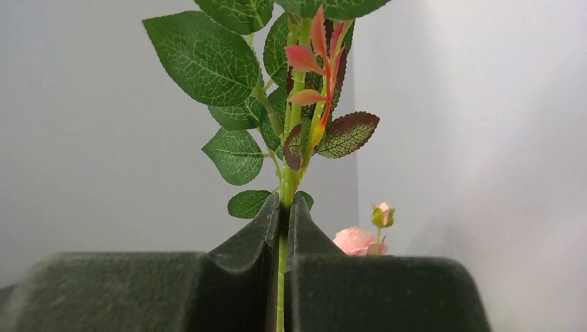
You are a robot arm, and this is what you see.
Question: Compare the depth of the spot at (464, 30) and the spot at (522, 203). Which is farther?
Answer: the spot at (464, 30)

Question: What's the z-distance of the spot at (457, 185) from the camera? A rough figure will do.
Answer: 39 cm

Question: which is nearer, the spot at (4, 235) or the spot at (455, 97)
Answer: the spot at (455, 97)

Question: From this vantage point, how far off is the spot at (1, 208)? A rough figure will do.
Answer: 59 cm

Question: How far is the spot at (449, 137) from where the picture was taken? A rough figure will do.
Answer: 39 cm

